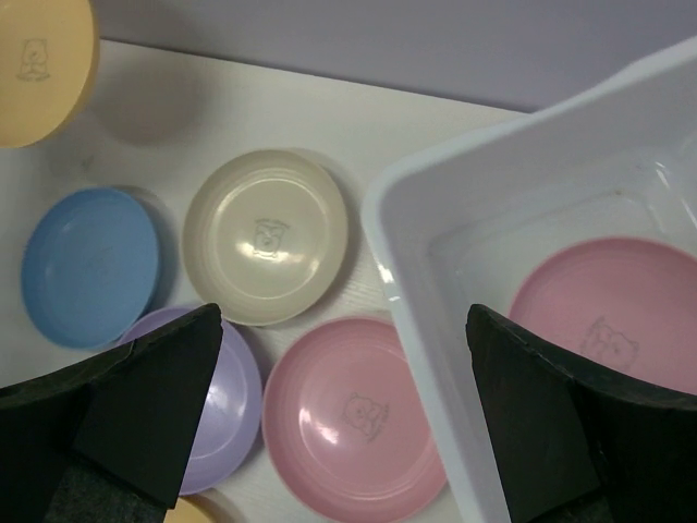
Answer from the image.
**Which side of centre, left or right, is the only one the part of the plastic bin at pixel (468, 213) is absent from?**
Left.

**When the plastic bin at pixel (468, 213) is dragged toward the photo's centre, which side of it trails, right or left?**
Right.

